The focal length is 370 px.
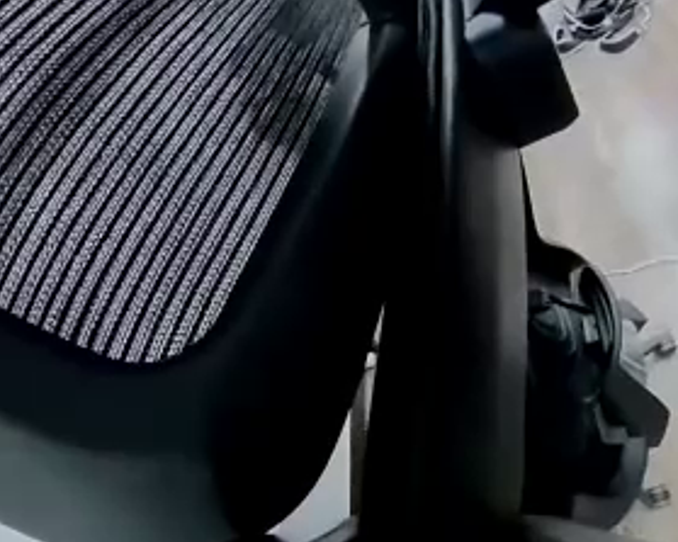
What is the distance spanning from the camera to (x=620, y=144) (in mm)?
1040

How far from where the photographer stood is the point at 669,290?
762 mm

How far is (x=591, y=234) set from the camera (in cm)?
102.1

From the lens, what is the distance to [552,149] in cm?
127.1

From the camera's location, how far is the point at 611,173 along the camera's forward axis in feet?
3.395

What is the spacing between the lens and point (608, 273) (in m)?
0.929

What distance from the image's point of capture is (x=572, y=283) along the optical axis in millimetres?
310
